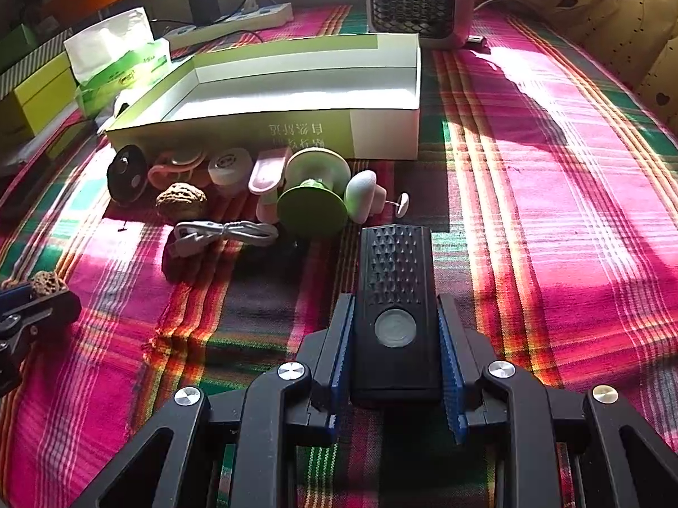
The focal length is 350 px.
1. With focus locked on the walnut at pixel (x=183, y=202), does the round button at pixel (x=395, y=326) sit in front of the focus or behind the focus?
in front of the focus
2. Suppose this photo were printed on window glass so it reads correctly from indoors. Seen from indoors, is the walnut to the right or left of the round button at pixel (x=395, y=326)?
left
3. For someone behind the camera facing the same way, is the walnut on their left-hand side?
yes
